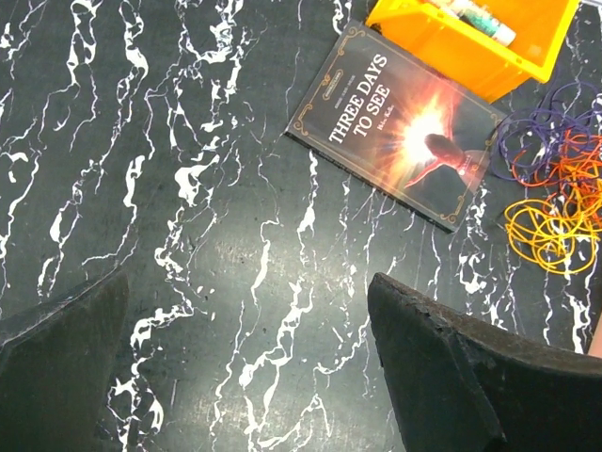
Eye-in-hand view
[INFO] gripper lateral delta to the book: right by 5.8 inches
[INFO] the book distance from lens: 17.0 inches
